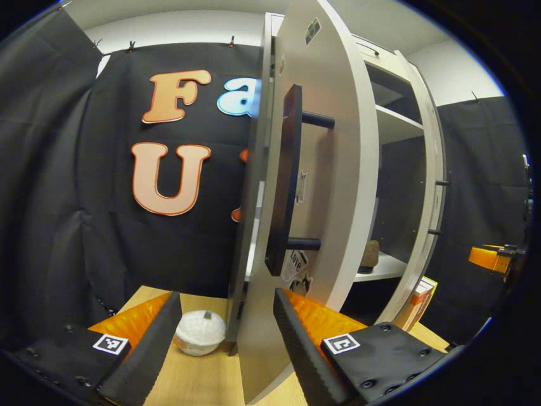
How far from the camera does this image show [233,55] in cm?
66.3

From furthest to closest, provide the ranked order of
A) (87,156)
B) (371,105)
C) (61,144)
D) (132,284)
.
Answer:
(132,284) → (87,156) → (61,144) → (371,105)

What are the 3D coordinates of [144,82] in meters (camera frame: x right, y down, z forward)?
(-0.494, -0.595, 0.589)

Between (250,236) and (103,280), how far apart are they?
0.797 meters

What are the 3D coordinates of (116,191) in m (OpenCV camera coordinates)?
(-0.597, -0.051, 0.626)

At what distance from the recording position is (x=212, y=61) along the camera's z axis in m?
0.647

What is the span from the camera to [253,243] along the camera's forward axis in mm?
378

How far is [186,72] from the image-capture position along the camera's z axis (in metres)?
0.630

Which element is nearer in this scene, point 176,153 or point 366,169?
point 366,169

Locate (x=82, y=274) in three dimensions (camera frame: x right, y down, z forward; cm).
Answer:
(-75.1, 35.1, 51.6)

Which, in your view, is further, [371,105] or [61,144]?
[61,144]

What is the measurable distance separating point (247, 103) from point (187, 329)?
0.864 meters

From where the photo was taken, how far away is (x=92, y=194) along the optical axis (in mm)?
560

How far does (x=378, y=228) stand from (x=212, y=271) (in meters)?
0.702

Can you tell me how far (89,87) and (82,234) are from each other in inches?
29.01

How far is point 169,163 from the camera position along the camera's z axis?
66.6 cm

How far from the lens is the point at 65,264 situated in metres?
0.428

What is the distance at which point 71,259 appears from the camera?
0.465m

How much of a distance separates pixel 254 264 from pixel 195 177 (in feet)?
1.542

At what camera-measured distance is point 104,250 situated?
61.2cm

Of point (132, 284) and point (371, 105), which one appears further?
point (132, 284)

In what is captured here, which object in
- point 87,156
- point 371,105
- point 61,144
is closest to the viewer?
point 371,105

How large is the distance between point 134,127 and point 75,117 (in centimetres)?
27.8
